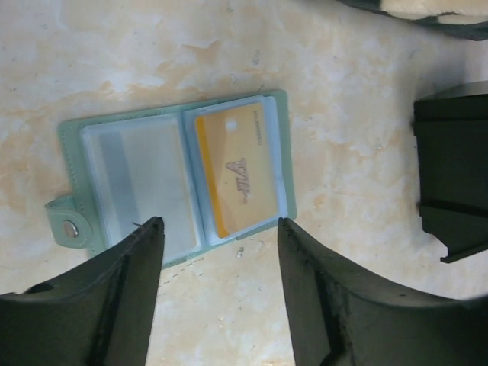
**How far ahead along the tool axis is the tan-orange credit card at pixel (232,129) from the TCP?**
Approx. 9.0 centimeters.

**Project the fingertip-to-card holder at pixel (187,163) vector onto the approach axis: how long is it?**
Approx. 6.6 centimeters.

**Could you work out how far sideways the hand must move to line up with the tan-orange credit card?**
0.8 centimeters right.

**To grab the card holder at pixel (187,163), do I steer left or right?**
Left.

